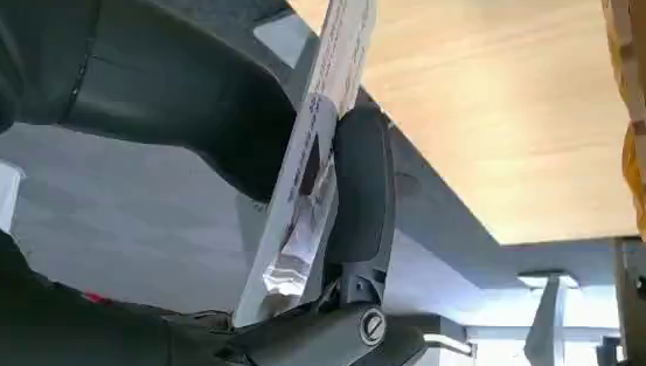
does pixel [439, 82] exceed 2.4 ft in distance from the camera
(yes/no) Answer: No.
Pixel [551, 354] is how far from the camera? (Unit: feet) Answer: 10.6
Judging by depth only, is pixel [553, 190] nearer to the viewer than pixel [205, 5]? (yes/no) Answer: Yes.
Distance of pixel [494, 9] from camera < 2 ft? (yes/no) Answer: Yes.
